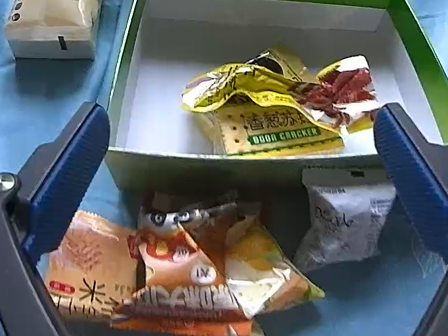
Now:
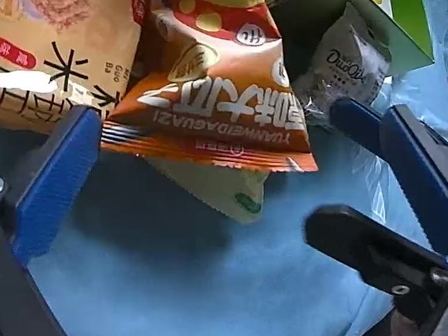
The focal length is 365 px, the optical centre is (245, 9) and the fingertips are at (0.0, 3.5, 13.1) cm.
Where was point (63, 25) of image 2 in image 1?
[88, 269]
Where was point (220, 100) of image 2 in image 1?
[159, 298]
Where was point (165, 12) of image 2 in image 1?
[142, 246]
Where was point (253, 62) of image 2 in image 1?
[174, 272]
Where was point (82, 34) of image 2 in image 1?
[100, 272]
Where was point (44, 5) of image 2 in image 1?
[76, 260]
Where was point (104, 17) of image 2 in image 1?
[112, 260]
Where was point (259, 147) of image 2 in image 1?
[205, 321]
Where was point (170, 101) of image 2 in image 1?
[134, 301]
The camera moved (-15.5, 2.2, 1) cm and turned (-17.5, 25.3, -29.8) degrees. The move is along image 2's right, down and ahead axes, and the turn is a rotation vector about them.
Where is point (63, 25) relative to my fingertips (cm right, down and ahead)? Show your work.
Same point in image 1: (88, 269)
Lens distortion: too large to triangulate
Estimated depth ≈ 11.7 cm
Right of the camera ≈ -6.4 cm
Down from the camera ≈ 0.6 cm
Offset = (right, down, depth) - fingertips = (-6.4, 0.6, 11.7) - (0.0, 3.5, 13.1) = (-6.4, -2.9, -1.4) cm
Between the fingers? no
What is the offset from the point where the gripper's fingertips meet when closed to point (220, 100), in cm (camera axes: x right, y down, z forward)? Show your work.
Same point in image 1: (159, 298)
Lens distortion: too large to triangulate
Estimated depth ≈ 11.7 cm
Right of the camera = (x - centre x) · depth / focal length = (220 - 245) · 11.7 / 365 = -0.8 cm
Down from the camera = (y - centre y) · depth / focal length = (100 - 9) · 11.7 / 365 = 2.9 cm
Offset = (right, down, depth) - fingertips = (-0.8, 2.9, 11.7) - (0.0, 3.5, 13.1) = (-0.8, -0.6, -1.4) cm
Between the fingers? yes
